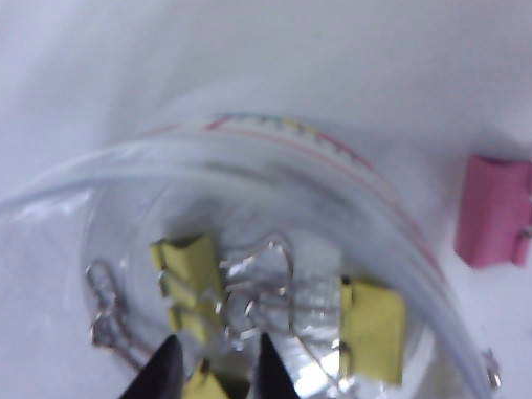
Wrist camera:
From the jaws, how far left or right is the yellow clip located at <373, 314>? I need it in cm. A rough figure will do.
right 4 centimetres
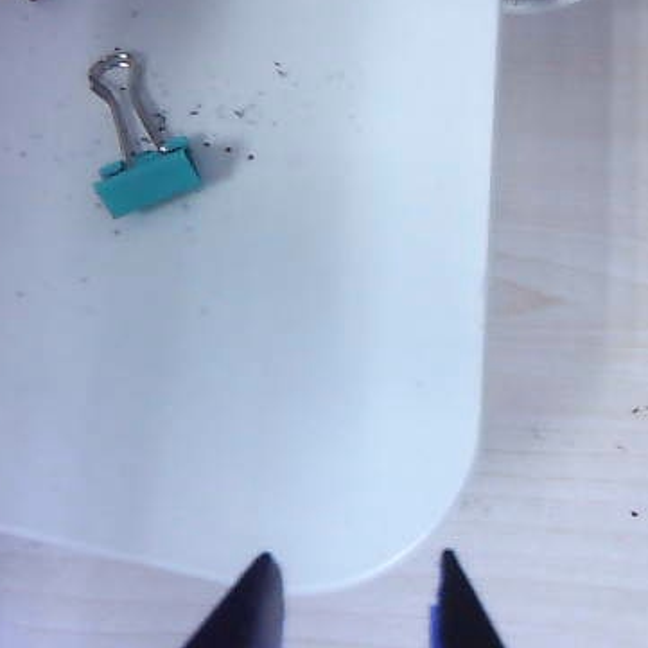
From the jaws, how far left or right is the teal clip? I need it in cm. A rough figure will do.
left 7 centimetres
